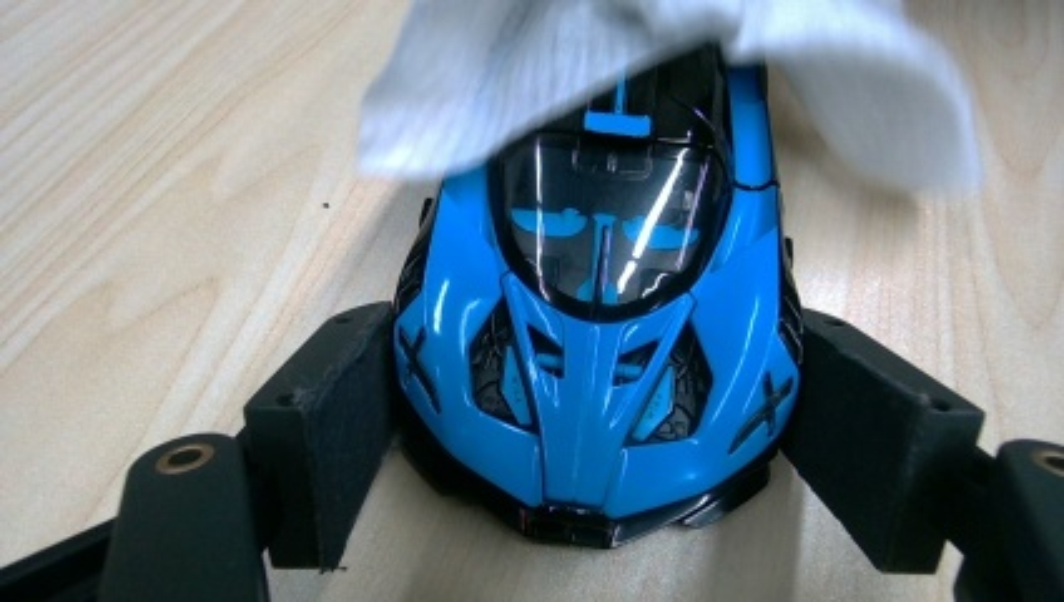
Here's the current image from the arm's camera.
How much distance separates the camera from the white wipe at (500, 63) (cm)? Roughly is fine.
9

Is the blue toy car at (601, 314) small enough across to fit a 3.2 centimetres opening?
no

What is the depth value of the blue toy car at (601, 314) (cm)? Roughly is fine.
8

